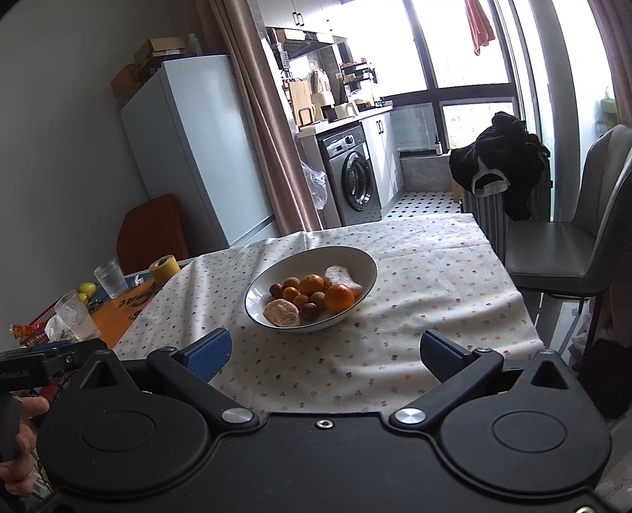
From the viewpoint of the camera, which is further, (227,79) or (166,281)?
(227,79)

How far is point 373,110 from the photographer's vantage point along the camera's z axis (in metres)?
2.354

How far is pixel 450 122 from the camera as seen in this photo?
2.408 m

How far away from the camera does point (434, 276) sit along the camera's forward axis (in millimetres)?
425

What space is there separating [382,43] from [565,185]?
2.325m

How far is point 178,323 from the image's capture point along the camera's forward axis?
499 millimetres

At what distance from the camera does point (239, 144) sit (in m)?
1.238

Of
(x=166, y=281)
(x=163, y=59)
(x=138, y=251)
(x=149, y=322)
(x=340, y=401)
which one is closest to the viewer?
(x=340, y=401)

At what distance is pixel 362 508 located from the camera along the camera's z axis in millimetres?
33

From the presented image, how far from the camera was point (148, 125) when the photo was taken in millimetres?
1070

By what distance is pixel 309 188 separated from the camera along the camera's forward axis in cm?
152.8

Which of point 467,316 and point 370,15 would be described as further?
point 370,15

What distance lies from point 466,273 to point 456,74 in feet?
8.535

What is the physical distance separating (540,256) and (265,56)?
4.873ft

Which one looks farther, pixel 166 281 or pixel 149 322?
pixel 166 281

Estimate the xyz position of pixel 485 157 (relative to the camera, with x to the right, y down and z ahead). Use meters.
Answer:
(0.672, -0.428, 1.040)

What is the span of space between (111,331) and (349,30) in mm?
2979

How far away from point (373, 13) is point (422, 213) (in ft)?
6.791

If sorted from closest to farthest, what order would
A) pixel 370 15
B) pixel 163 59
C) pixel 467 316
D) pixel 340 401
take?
pixel 340 401, pixel 467 316, pixel 163 59, pixel 370 15

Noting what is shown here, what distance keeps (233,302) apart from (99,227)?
1.175 m

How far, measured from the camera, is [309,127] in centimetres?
168.2

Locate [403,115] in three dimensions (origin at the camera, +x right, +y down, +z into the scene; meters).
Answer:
(0.792, -1.449, 2.614)

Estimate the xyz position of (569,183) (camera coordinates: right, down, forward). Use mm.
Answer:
(1024, -321, 879)
